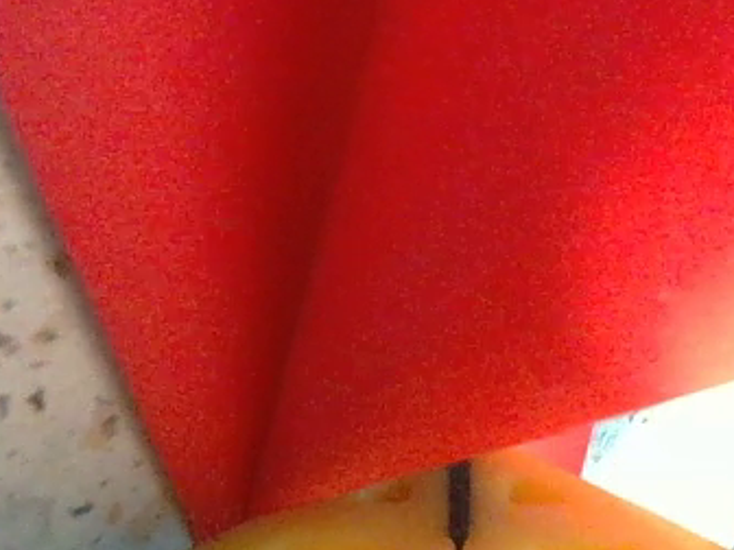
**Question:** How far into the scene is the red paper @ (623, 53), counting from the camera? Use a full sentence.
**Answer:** Measured from the camera, the red paper @ (623, 53) is 2.1 inches away.

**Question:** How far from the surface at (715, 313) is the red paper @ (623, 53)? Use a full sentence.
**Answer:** Taking depth into account, the red paper @ (623, 53) and the surface at (715, 313) are 0.8 inches apart.

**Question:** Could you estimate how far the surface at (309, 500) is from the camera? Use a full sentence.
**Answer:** In camera coordinates, the surface at (309, 500) has a depth of 2.8 inches.

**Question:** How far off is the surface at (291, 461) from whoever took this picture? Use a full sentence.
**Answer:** The surface at (291, 461) is at a depth of 2.7 inches.

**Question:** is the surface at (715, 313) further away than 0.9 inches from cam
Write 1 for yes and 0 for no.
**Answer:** 1

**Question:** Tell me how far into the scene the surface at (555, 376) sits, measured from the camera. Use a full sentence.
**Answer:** Along the camera's viewing axis, the surface at (555, 376) is 2.5 inches out.

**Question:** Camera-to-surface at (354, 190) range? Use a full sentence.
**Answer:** The surface at (354, 190) is at a depth of 2.4 inches.

